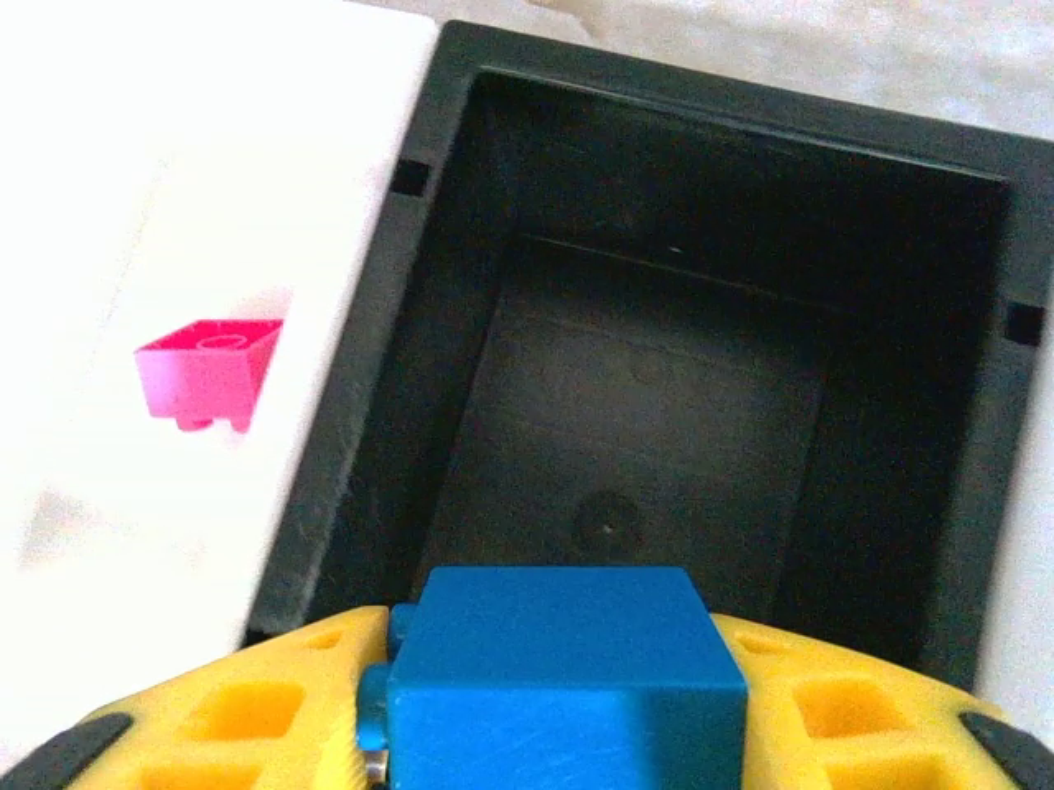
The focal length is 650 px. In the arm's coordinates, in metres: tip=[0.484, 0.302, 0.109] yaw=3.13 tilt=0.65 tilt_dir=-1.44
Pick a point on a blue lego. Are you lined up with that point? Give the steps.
Blue lego: pixel (560, 677)
Going straight down, the gripper lands at: (531, 646)
Error right in the picture ≈ 0.006 m
Error up in the picture ≈ 0.002 m
Picture right, in the arm's axes = (cos(yaw), sin(yaw)) = (cos(3.13), sin(3.13)) = (-1.000, 0.012)
Picture up, in the arm's axes = (-sin(yaw), cos(yaw)) = (-0.012, -1.000)
Move = error right · picture right + error up · picture up = 0.006 · (-1.000, 0.012) + 0.002 · (-0.012, -1.000) = (-0.006, -0.002) m
Goal = tip + move = (0.484, 0.302) + (-0.006, -0.002) = (0.478, 0.300) m
Distance to move = √((-0.006)² + (-0.002)²) = 0.006 m
Lined up (within 0.02 m)? 0.006 < 0.02, so yes
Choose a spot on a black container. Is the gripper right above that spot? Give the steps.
Black container: pixel (657, 377)
Going straight down, the gripper lands at: (531, 646)
Error right in the picture ≈ 0.029 m
Error up in the picture ≈ 0.059 m
Picture right, in the arm's axes = (cos(yaw), sin(yaw)) = (cos(3.13), sin(3.13)) = (-1.000, 0.012)
Picture up, in the arm's axes = (-sin(yaw), cos(yaw)) = (-0.012, -1.000)
Move = error right · picture right + error up · picture up = 0.029 · (-1.000, 0.012) + 0.059 · (-0.012, -1.000) = (-0.030, -0.059) m
Goal = tip + move = (0.484, 0.302) + (-0.030, -0.059) = (0.454, 0.243) m
Distance to move = √((-0.030)² + (-0.059)²) = 0.066 m
Lined up (within 0.02 m)? 0.066 ≥ 0.02, so no
